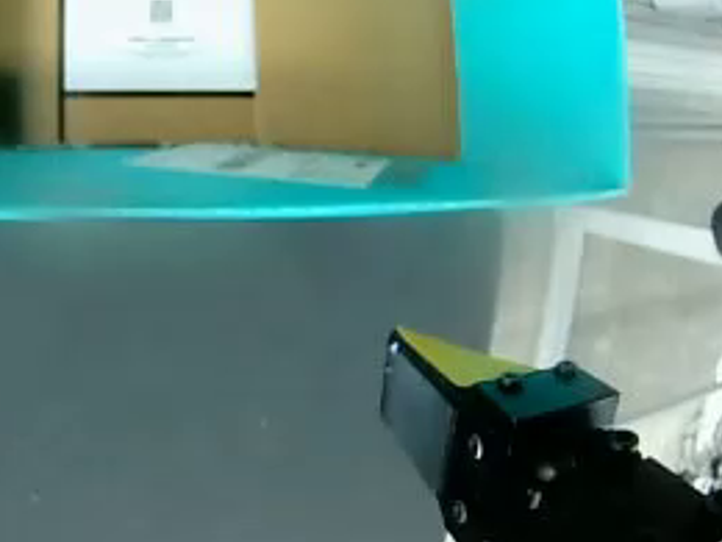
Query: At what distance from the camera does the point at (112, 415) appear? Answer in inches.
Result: 13.8 inches.
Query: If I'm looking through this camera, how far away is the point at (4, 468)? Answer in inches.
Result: 13.3 inches.
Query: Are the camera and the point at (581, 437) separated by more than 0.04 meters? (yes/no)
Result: Yes.
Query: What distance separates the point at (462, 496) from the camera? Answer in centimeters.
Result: 9.7 centimeters.
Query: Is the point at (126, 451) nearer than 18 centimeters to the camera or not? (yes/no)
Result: No.
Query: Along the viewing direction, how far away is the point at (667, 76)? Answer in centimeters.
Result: 125.7 centimeters.
